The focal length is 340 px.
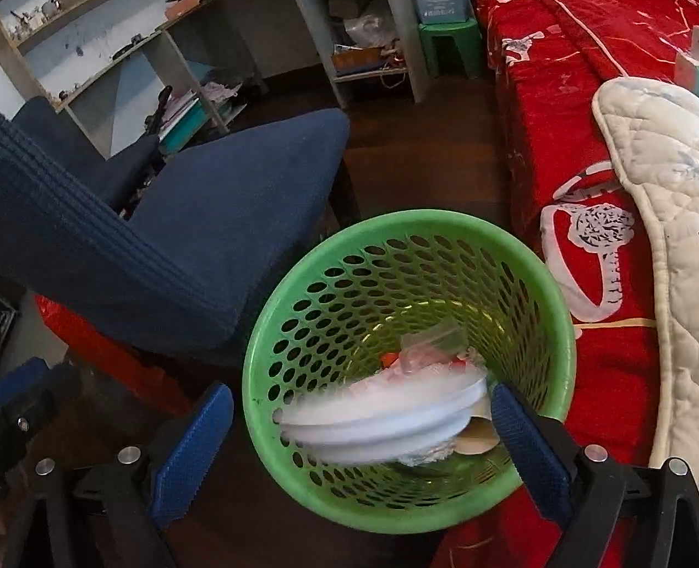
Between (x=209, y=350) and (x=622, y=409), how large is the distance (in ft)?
1.254

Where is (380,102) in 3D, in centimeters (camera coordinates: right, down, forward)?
(13.0, -80.5, 134.0)

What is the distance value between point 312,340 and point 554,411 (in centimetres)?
25.5

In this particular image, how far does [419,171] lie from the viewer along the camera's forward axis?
1023 millimetres

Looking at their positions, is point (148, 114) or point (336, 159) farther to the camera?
point (148, 114)

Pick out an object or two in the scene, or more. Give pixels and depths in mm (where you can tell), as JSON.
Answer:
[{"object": "green basket", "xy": [304, 269], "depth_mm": 322}, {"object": "white lid", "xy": [382, 426]}]

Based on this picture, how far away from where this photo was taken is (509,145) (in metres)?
0.626

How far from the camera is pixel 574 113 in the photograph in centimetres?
30.9

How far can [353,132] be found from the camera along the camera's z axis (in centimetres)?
126.6

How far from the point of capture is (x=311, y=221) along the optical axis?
41.9 cm

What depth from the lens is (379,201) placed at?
1012 millimetres

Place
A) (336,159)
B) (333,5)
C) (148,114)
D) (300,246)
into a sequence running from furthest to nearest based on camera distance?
1. (148,114)
2. (333,5)
3. (336,159)
4. (300,246)

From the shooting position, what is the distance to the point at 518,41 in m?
0.511

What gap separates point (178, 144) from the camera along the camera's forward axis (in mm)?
1453

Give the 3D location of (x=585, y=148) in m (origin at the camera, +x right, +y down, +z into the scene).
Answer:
(0.245, -0.144, 0.271)

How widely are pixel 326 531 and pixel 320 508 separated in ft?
1.566

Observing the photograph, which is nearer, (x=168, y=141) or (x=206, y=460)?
(x=206, y=460)

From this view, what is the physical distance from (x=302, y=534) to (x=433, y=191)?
950 millimetres
